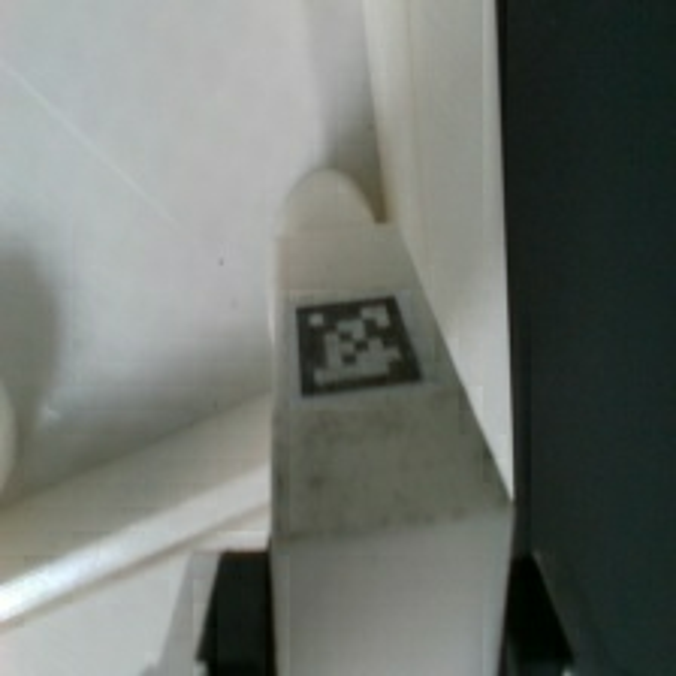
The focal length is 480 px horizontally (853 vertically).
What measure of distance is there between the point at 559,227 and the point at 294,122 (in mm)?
87

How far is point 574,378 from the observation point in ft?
0.553

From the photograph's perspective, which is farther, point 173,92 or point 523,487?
point 523,487

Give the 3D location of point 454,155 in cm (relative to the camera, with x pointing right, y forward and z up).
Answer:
(2.7, 11.6, 2.4)

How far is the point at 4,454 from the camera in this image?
0.143 meters

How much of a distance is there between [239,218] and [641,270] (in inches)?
5.25

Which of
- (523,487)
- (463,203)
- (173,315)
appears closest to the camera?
(463,203)

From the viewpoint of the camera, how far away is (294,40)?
13.0cm

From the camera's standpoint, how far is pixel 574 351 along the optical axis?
166mm

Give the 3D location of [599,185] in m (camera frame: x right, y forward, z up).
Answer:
(0.082, 0.153, 0.026)

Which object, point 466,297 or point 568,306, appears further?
point 568,306

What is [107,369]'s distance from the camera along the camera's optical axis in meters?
0.146

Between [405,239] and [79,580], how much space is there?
0.104 m

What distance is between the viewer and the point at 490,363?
13.1 cm

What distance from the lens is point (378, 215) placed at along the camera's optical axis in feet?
0.471

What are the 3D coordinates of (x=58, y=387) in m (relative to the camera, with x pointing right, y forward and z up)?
(-0.086, 0.145, -0.009)

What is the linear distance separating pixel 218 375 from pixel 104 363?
0.034 meters

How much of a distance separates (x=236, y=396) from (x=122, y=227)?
0.143ft

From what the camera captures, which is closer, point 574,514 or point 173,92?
point 173,92

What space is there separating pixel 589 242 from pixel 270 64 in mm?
107

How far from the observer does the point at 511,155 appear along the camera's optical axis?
0.146m

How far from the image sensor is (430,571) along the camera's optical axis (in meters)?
0.064

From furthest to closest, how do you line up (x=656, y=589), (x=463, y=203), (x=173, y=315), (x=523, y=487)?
(x=656, y=589) → (x=523, y=487) → (x=173, y=315) → (x=463, y=203)
